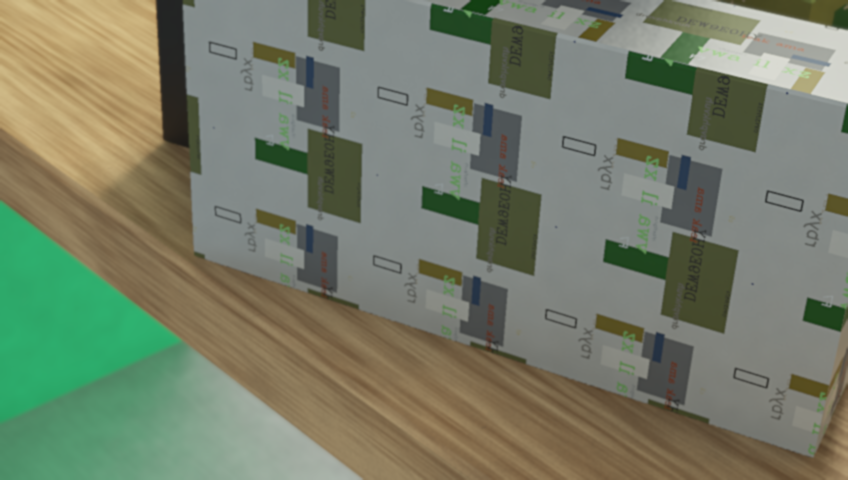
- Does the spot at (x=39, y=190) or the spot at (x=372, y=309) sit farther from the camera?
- The spot at (x=39, y=190)
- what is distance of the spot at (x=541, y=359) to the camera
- 414 millimetres
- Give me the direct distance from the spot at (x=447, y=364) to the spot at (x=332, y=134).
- 68 millimetres
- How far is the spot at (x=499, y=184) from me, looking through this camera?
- 394 millimetres
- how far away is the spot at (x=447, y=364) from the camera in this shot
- 417 millimetres
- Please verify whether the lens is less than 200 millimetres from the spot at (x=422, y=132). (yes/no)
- No
